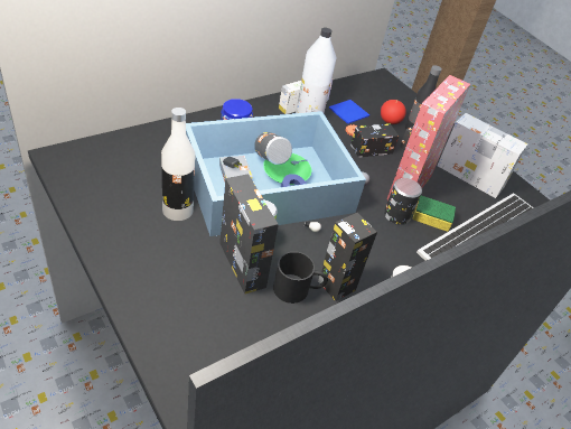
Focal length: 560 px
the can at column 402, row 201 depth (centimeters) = 143
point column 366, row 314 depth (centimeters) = 86
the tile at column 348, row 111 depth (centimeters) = 183
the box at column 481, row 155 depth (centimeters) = 158
